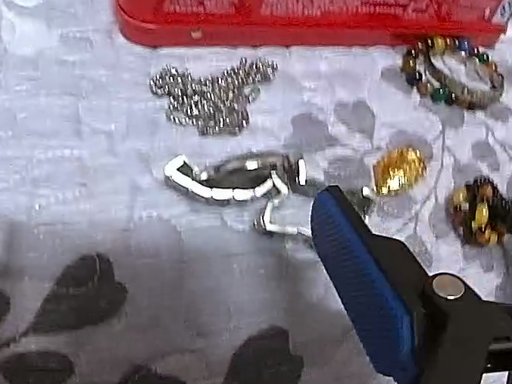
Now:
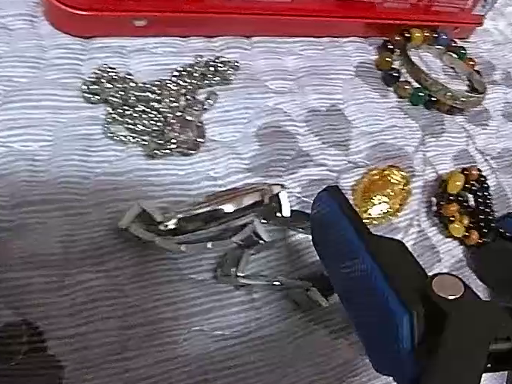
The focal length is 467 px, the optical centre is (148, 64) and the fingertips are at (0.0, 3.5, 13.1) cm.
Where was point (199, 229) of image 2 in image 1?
[236, 185]
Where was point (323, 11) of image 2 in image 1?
[351, 23]
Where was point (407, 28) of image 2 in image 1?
[430, 36]
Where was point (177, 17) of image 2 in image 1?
[227, 29]
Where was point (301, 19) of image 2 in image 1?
[332, 30]
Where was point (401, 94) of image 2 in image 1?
[423, 92]
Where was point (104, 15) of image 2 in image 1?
[167, 28]
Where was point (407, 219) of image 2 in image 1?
[423, 193]
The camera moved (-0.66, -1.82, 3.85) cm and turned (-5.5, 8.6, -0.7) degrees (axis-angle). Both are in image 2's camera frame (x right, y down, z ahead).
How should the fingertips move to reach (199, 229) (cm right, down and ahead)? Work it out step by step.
In image 1: (236, 185)
Lens distortion: small
With the camera's turn undone = (236, 185) rotated by (5.5, -8.6, 0.7) degrees = (163, 137)
Disparity in y = 137 − 229 = -92 px
Pixels from centre = 137 − 64 = 73 px
Depth = (focal length × move down − pixels from centre × move ahead) ÷ disparity = (467 × (-1.82) − 73 × 3.85) ÷ (-92) = (-849.94 − 281.05) ÷ (-92) = -1130.99 ÷ (-92) = 12.3 cm
Right of the camera ≈ 1.4 cm
Down from the camera ≈ 4.6 cm
Offset = (right, down, depth) − fingertips = (1.4, 4.6, 12.3) − (0.0, 3.5, 13.1) = (1.4, 1.1, -0.8) cm
Is that point where the fingertips would close? yes
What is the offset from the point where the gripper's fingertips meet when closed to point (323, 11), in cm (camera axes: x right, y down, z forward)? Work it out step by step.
In image 1: (351, 23)
Lens distortion: too large to triangulate
Depth by eye ≈ 18.1 cm
Right of the camera ≈ 7.2 cm
Down from the camera ≈ -2.2 cm
Offset = (right, down, depth) − fingertips = (7.2, -2.2, 18.1) − (0.0, 3.5, 13.1) = (7.2, -5.7, 5.0) cm
Is that point where the fingertips would close? no
